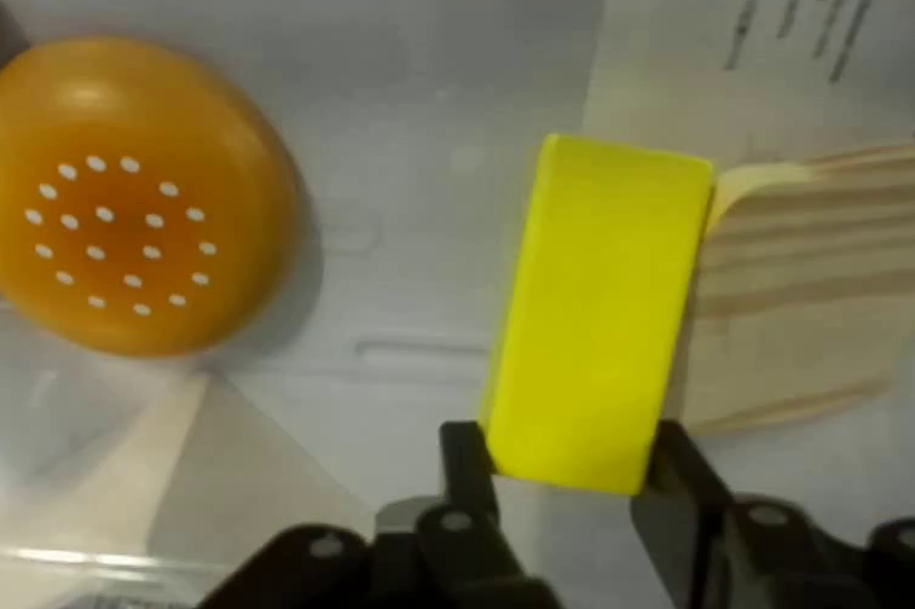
Longest visible extent of the yellow block? [millimeters]
=> 60 millimetres
Does the yellow block surpass 60 millimetres in width?
=> No
The yellow block or the toy bun: which one is nearer the camera?
=> The yellow block
At what distance from the camera does the wooden slice appear? [millimeters]
=> 181 millimetres
what is distance between the toy bun seen at [127, 198] and the wooden slice seen at [832, 285]
[millimeters]
=> 143 millimetres
